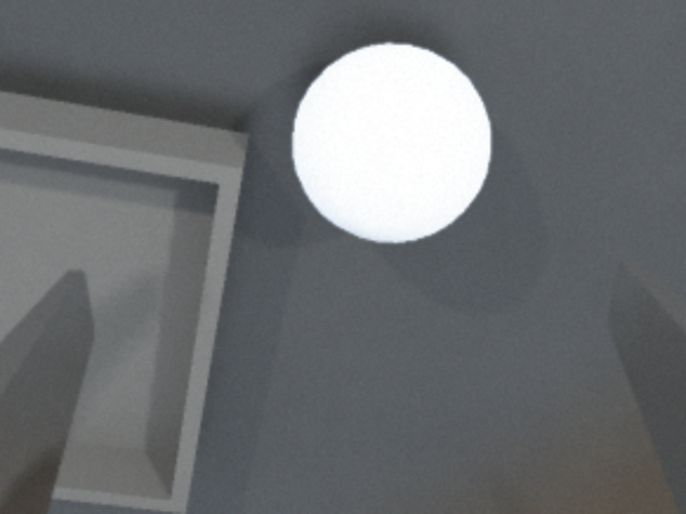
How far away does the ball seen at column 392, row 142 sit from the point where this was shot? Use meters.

Maybe 0.247 meters.

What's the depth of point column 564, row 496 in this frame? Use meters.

Close to 0.424 meters.

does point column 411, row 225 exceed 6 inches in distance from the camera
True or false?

True

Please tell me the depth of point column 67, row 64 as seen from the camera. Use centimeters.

That's 29.6 centimeters.

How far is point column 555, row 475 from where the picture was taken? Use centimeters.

Somewhere near 41.6 centimeters.

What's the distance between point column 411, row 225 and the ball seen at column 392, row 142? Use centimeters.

That's roughly 3.0 centimeters.

